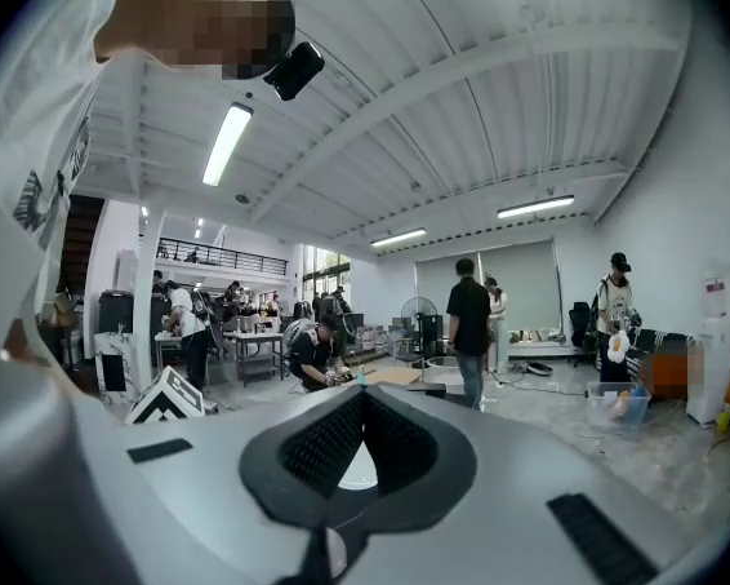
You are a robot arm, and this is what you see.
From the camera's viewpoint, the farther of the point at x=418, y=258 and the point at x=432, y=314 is the point at x=418, y=258.
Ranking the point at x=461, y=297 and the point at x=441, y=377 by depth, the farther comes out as the point at x=441, y=377.
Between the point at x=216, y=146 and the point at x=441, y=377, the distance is 3.7 m.
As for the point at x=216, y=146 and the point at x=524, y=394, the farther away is the point at x=524, y=394.
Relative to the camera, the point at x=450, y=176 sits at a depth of 2.2 m.
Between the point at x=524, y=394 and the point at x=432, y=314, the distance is 2.2 m.
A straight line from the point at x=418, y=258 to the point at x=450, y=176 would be 2.8 m long.
